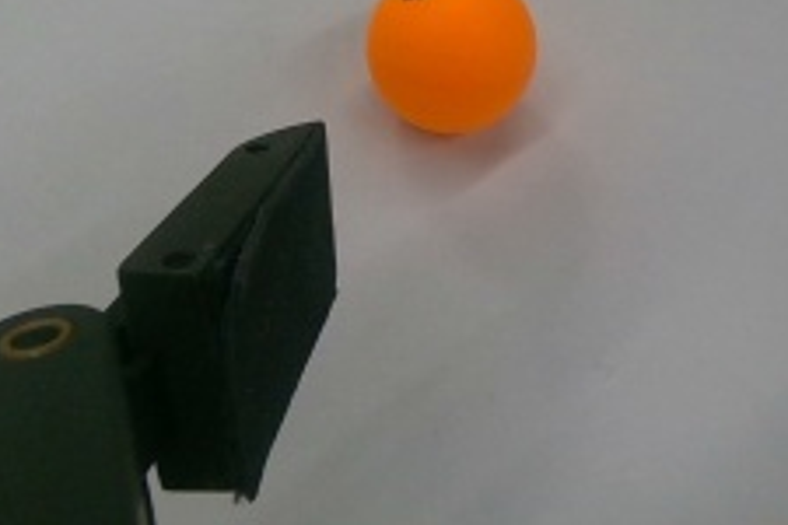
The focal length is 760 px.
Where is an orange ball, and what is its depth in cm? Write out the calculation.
Location: (450, 47)
Opposite edges: (365, 49), (537, 49)
Apparent size = 537 - 365 = 172 px
Real size ~ 3.9 cm
Depth = focal length * real size / apparent size = 760 * 3.9 / 172 = 17.2 cm
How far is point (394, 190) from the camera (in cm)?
18.2
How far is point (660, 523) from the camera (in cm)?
14.9
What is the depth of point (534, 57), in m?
0.178
